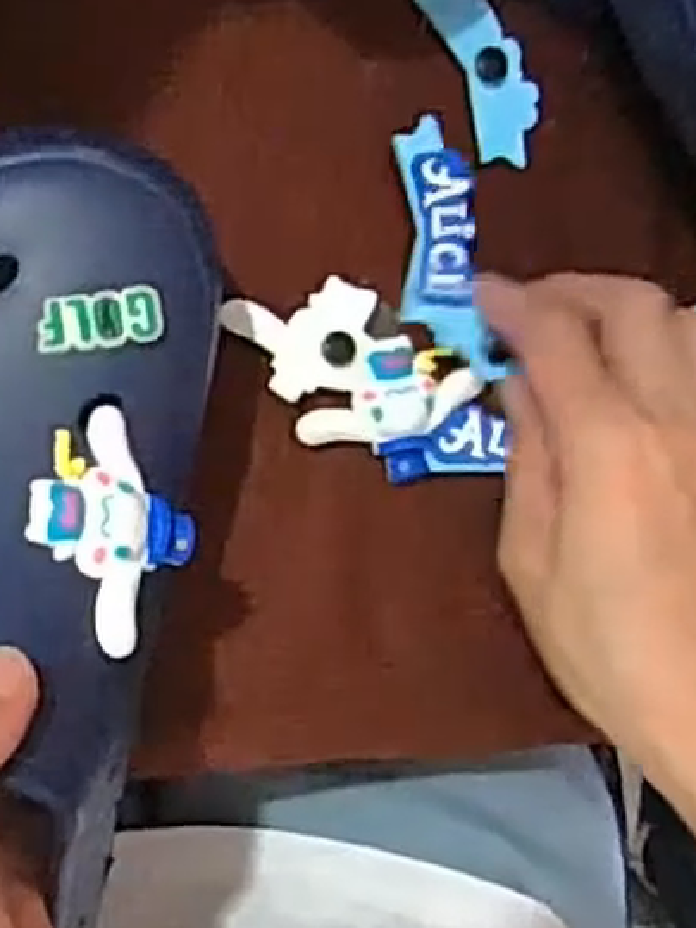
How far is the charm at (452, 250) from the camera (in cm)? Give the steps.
Endpoints: (433, 117), (476, 375)
Real span ≈ 8.1 cm
Span in the image = √((476 − 433)² + (375 − 117)²) = 262 px
Focal length ≈ 1340 px
Distance from the camera = focal length × real span / span in the image = 1340 × 8.1 / 262 = 41.4 cm
